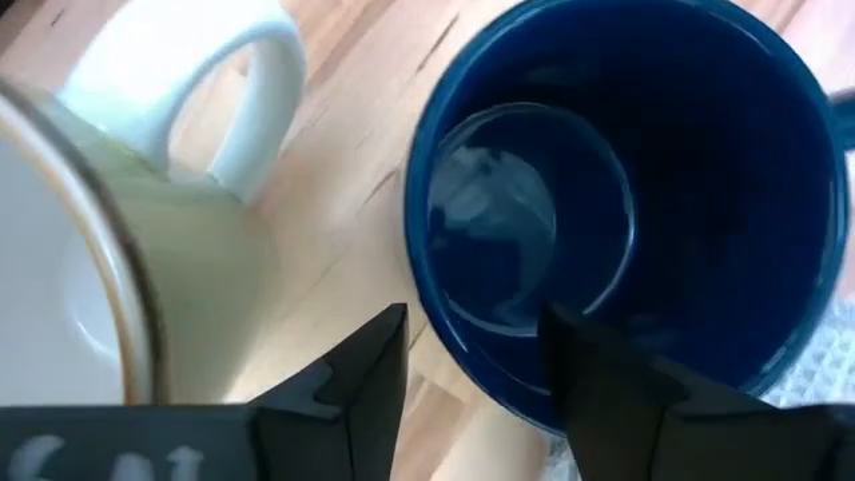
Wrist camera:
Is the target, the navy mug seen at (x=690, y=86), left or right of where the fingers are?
It's right for the navy mug seen at (x=690, y=86).
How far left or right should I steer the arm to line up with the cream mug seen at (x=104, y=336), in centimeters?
It's 12.6 cm left.
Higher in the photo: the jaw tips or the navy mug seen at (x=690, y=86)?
The navy mug seen at (x=690, y=86) is higher in the photo.
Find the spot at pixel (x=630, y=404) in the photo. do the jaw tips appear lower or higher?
In the photo, the jaw tips appear higher than the spot at pixel (x=630, y=404).
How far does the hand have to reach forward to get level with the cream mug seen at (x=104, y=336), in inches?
Around 1.3 in forward.
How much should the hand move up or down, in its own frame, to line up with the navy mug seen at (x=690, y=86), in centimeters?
Move 5.6 cm up.
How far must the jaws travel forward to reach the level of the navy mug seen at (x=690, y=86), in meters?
0.026 m ahead.
